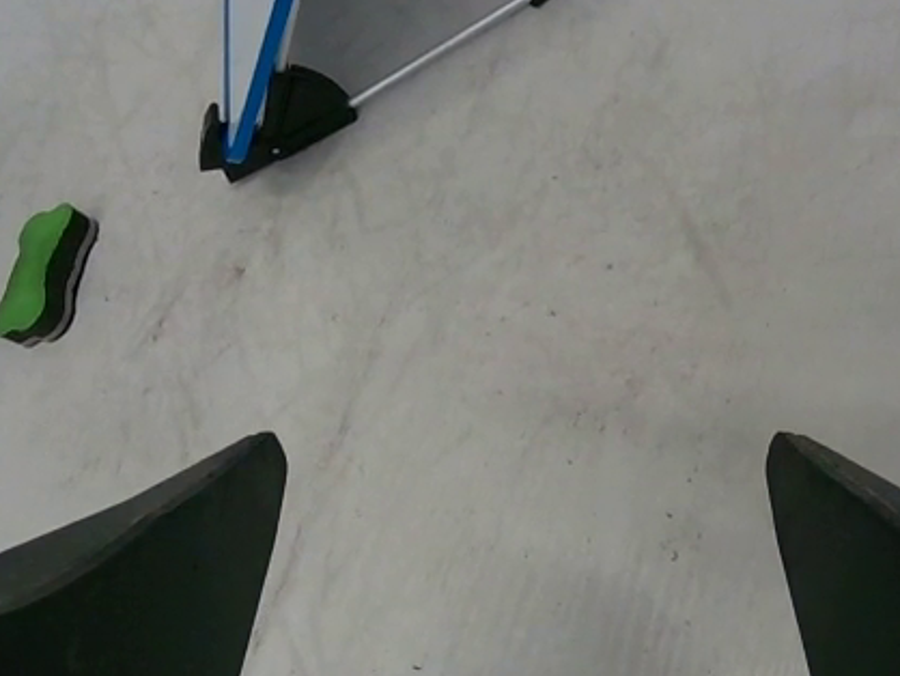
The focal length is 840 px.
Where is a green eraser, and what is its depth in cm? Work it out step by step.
Location: (37, 306)
Edges: (24, 345), (70, 206)
Span in the image = √((70 − 24)² + (345 − 206)²) = 146 px
Physical span ≈ 7.4 cm
Depth = focal length × physical span ÷ span in the image = 840 × 7.4 ÷ 146 = 42.6 cm
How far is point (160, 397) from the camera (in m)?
0.362
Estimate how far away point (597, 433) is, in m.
0.260
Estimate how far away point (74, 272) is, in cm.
42.4
